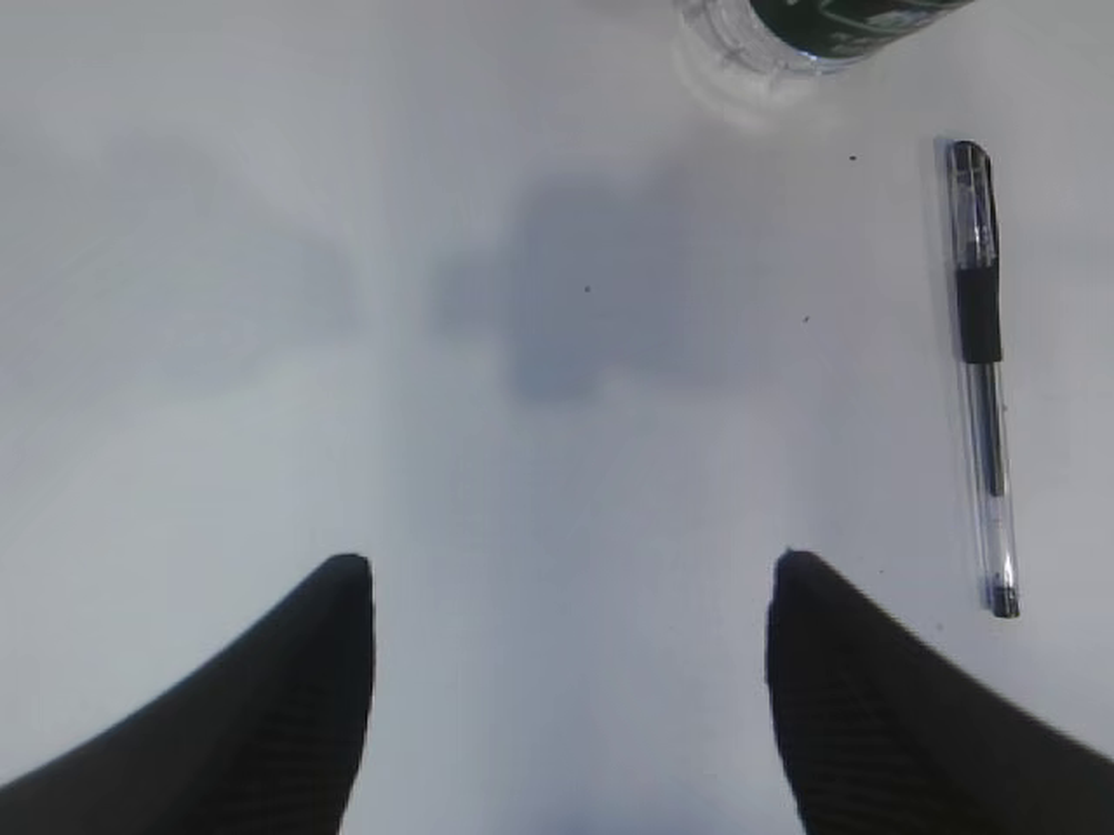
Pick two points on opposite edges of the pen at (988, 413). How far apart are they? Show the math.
Physical size ~ 15.2 cm
Edges: (968, 143), (1003, 616)
Size in pixels = sqrt((1003 - 968)**2 + (616 - 143)**2) = 474 px
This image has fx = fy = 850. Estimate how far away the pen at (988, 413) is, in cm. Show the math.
Depth = focal length * physical size / size in pixels = 850 * 15.2 / 474 = 27.3 cm
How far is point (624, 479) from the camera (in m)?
0.255
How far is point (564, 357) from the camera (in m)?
0.250
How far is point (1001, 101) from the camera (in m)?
0.273
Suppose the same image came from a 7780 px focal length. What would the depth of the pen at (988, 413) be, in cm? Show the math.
Depth = focal length * physical size / size in pixels = 7780 * 15.2 / 474 = 249.5 cm
